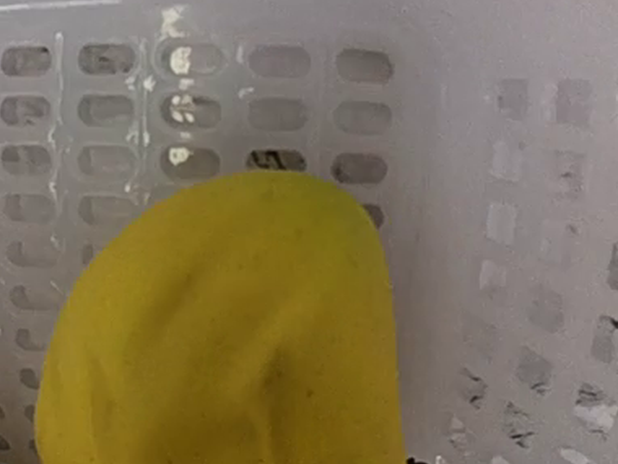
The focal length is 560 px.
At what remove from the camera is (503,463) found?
9.4 centimetres

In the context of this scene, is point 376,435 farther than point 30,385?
No

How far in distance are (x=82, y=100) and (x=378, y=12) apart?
56 millimetres

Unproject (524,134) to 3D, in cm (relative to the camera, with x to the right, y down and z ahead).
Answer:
(3.6, -1.6, 8.8)

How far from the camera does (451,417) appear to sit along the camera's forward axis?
0.358ft

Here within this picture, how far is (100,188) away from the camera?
0.100 metres

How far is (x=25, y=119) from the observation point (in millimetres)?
95

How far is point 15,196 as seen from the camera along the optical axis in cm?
9.9

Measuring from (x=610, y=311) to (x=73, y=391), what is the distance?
76 millimetres

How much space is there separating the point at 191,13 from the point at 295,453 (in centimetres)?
7.4

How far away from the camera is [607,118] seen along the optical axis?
7.1 cm

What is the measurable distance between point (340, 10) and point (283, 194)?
0.037m

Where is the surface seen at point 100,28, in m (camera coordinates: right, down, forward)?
(-0.037, -0.037, 0.092)

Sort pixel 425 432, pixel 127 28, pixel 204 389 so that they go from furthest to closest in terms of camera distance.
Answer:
pixel 425 432 > pixel 127 28 > pixel 204 389

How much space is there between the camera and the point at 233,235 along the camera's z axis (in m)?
0.076

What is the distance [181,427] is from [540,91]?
7.3 centimetres

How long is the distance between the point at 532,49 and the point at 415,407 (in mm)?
75

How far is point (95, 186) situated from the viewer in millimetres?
100

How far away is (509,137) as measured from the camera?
9.1cm

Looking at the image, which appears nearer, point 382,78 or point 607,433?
point 607,433

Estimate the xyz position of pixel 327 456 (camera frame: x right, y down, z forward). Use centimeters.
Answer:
(0.3, 3.1, 7.3)

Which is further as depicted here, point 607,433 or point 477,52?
point 477,52

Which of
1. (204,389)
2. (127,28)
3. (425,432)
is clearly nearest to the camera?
(204,389)
